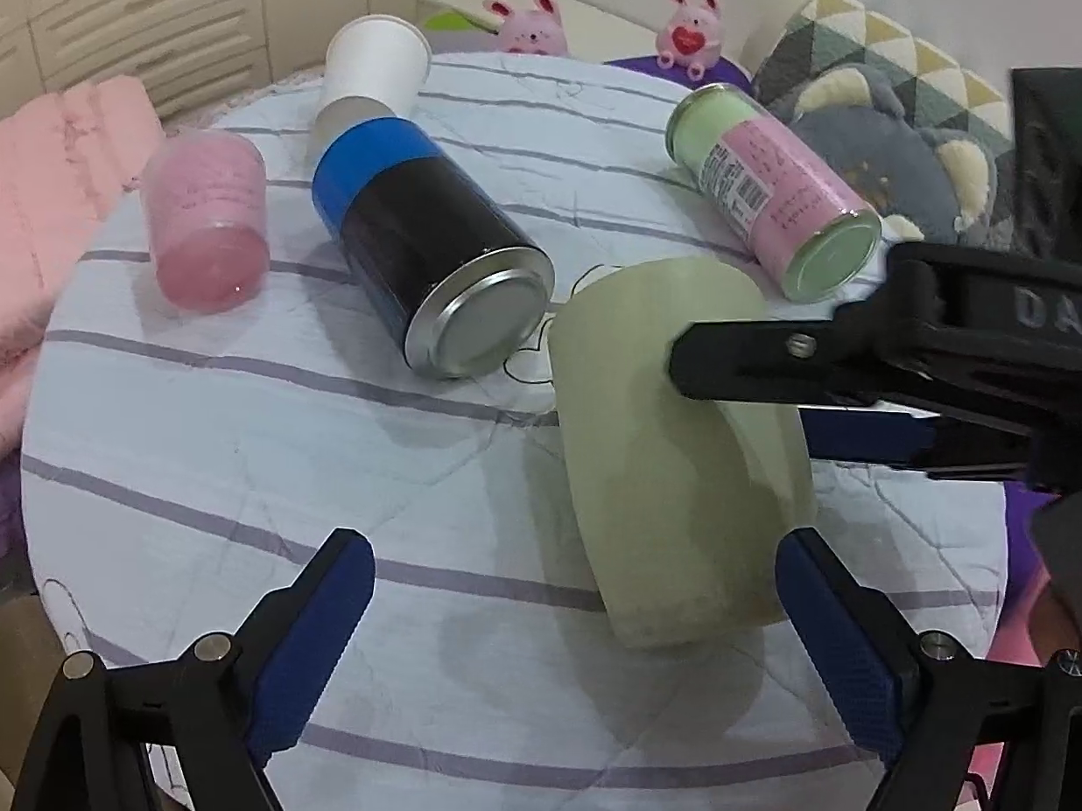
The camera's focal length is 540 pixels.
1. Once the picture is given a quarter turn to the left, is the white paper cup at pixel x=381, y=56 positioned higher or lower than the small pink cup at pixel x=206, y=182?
higher
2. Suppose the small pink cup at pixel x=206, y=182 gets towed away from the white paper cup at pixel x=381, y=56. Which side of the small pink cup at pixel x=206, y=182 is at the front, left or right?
left
